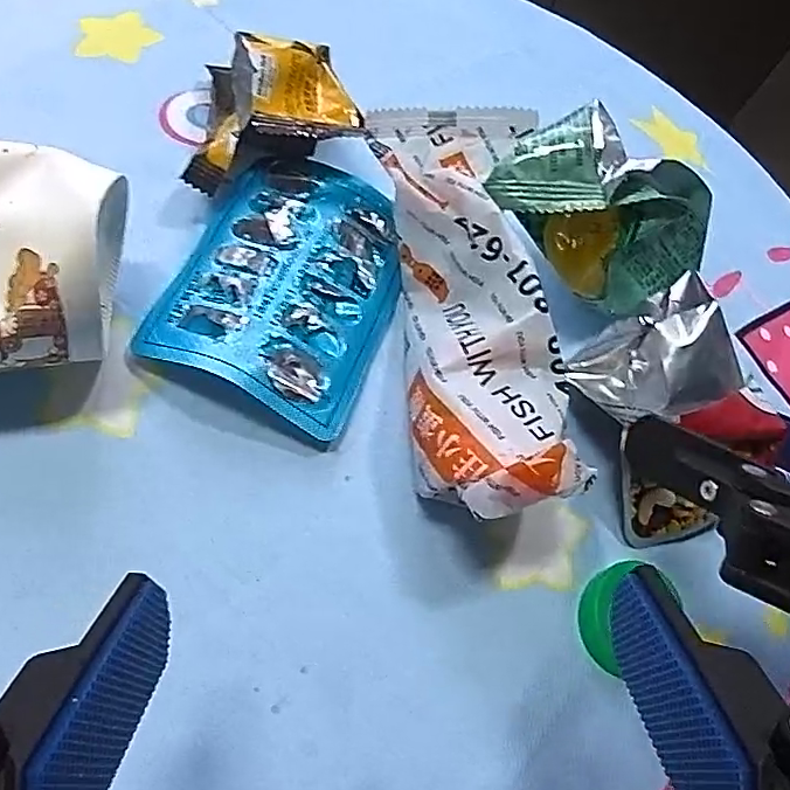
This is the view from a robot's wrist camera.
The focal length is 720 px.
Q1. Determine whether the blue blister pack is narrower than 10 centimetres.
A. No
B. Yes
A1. B. Yes

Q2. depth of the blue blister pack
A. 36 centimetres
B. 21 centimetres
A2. B. 21 centimetres

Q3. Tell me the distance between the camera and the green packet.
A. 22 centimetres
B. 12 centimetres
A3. A. 22 centimetres

